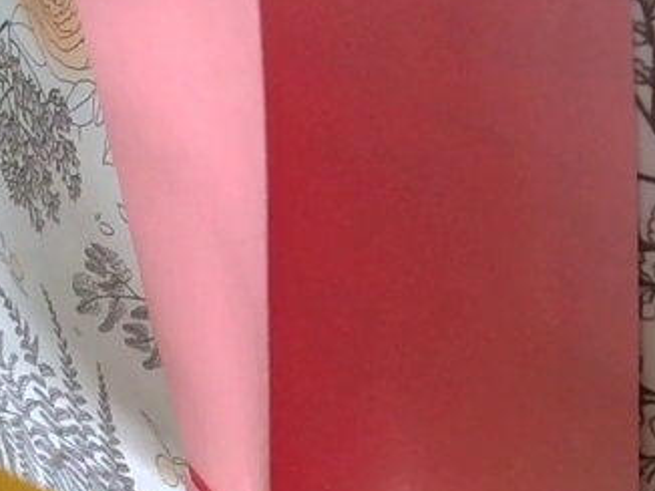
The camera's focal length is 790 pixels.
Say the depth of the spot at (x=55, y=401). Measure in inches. 8.3 inches
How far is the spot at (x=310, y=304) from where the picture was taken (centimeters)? 10.5 centimeters
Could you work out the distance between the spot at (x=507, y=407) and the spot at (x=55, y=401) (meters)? 0.159 meters
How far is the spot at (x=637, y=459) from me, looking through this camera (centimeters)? 7.8 centimeters
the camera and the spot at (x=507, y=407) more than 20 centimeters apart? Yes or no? No
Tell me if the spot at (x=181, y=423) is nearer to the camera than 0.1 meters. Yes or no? No
